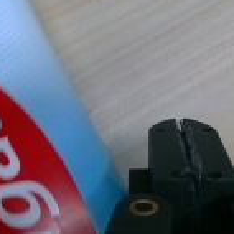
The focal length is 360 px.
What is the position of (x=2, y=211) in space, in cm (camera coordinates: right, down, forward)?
(-3.2, 2.7, 10.4)

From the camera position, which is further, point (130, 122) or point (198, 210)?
point (130, 122)

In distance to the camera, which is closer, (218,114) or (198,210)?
(198,210)

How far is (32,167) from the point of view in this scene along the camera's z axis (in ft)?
0.353

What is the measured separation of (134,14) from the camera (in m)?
0.144

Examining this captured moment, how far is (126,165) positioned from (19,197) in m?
0.036

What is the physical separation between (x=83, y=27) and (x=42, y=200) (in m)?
0.070

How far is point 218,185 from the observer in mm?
75

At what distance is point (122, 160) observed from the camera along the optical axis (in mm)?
122

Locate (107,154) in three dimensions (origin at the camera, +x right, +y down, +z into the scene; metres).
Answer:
(-0.003, 0.012, 0.120)

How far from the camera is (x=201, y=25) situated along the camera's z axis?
0.141m

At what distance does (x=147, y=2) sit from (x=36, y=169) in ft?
0.266

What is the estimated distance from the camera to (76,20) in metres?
0.143

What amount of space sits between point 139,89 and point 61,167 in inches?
1.64

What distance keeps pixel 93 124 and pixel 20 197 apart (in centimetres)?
3.4

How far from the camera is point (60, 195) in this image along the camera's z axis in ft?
0.341

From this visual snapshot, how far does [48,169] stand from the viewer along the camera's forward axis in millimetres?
108

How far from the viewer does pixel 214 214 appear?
76mm

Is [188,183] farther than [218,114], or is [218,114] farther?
[218,114]

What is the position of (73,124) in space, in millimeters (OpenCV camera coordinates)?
(-14, 2, 117)

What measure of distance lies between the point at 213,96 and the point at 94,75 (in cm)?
4.4
